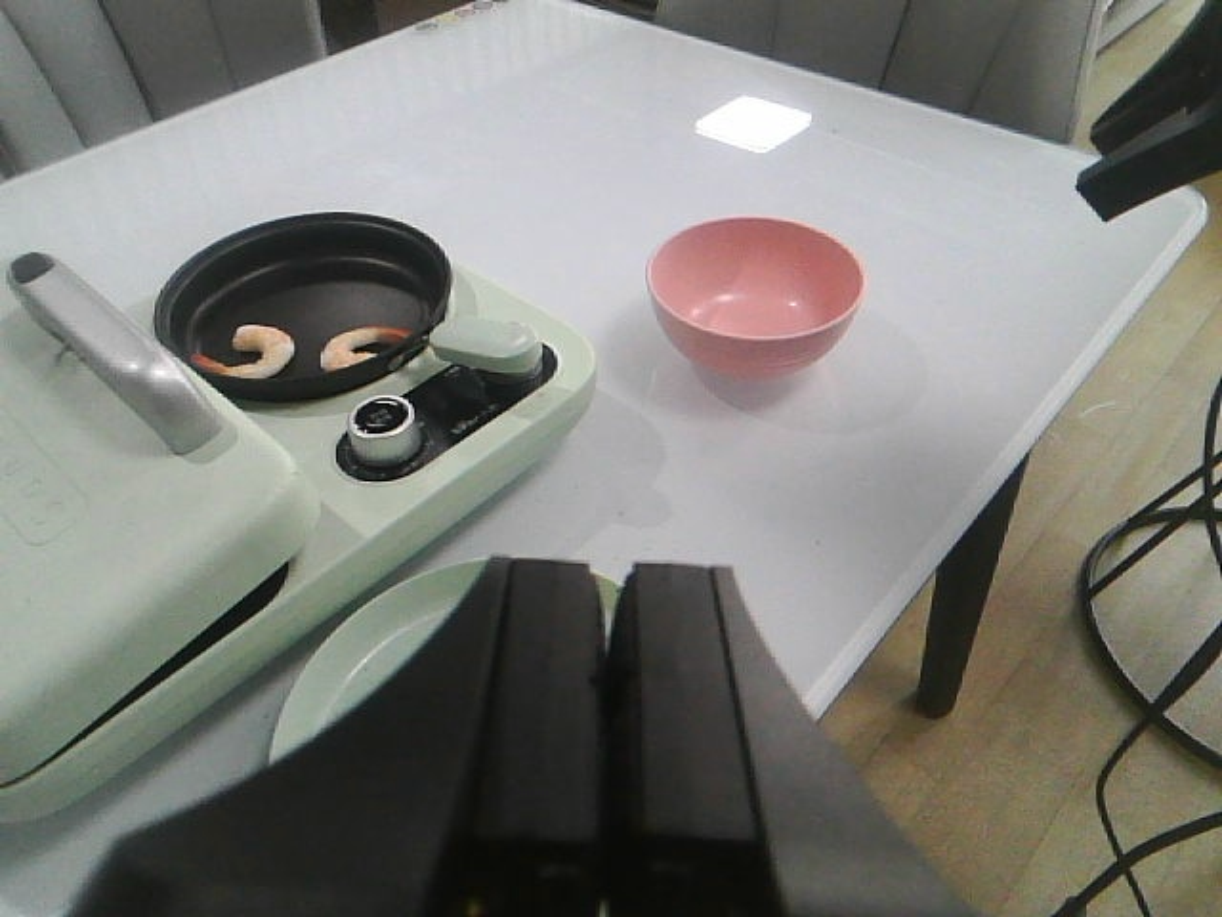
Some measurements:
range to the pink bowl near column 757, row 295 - 24.9 inches.
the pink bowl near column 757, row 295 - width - 5.0 inches.
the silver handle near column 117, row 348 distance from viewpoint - 15.2 inches.
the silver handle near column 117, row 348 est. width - 1.0 inches.
